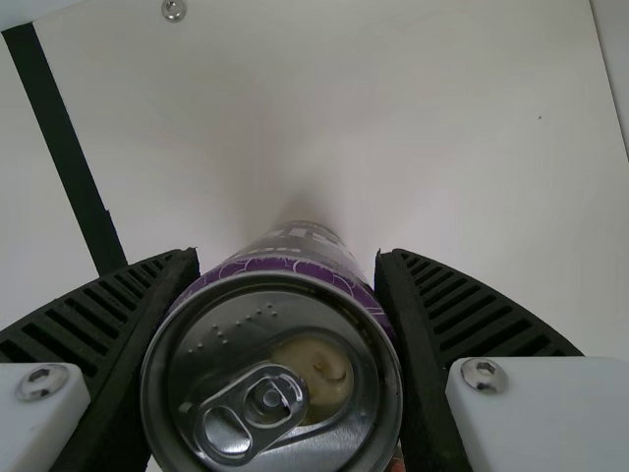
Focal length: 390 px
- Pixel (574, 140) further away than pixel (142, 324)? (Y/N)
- Y
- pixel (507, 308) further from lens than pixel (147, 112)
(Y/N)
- N
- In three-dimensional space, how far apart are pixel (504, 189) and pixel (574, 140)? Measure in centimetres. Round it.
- 5cm
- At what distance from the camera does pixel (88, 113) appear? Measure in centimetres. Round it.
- 22cm
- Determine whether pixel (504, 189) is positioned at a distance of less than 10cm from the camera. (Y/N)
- N
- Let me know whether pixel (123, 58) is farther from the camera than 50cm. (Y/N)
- N
